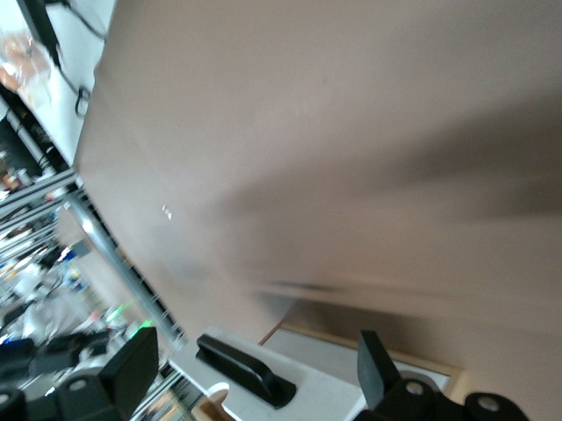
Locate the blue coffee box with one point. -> I can't see the blue coffee box here.
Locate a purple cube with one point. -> I don't see the purple cube anywhere in the frame.
Point to a handle, then give the depth in cm. -> 241,368, 38.2 cm
Depth of point 241,405 from the viewer (cm)? Tell me briefly. -> The camera is 35.8 cm from point 241,405.
